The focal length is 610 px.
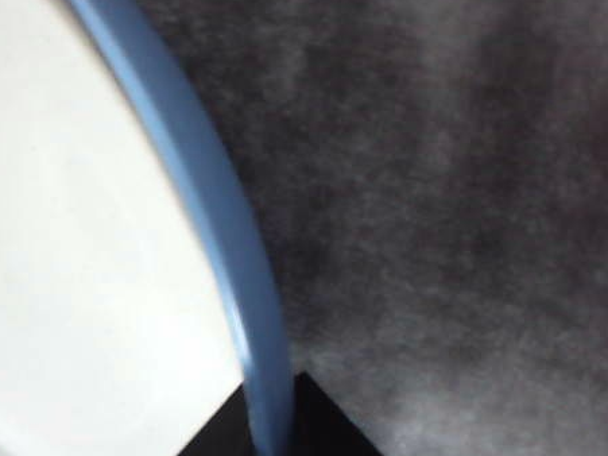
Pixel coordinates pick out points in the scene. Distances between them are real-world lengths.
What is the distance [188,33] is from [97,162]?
3.6cm

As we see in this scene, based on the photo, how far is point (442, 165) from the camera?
0.324ft

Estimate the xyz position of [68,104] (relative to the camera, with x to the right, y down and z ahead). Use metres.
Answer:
(-0.049, -0.026, 0.127)

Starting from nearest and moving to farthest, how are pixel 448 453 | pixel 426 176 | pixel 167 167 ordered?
pixel 167 167
pixel 426 176
pixel 448 453

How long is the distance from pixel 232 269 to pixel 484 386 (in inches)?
2.15

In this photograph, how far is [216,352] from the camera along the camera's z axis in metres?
0.134

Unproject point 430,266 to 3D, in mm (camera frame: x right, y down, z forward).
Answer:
(22, 7, 107)

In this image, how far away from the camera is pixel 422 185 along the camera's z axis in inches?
4.01

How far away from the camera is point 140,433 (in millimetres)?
159

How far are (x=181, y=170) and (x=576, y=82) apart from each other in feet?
0.178

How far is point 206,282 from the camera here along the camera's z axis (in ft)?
0.416

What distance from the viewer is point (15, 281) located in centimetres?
16.4

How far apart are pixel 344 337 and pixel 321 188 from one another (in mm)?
33

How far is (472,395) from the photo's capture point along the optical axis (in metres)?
0.114

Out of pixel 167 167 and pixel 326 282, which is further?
pixel 326 282

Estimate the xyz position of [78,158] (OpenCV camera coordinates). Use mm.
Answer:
(-49, -15, 132)

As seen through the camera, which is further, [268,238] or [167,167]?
[268,238]

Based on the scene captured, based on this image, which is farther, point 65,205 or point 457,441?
point 65,205

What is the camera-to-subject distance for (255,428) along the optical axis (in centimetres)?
9.4

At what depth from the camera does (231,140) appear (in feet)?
0.390

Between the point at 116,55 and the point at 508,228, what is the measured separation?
6.3 centimetres

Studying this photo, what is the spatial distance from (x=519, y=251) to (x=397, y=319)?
0.028 meters

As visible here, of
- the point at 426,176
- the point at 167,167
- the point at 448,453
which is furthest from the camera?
the point at 448,453
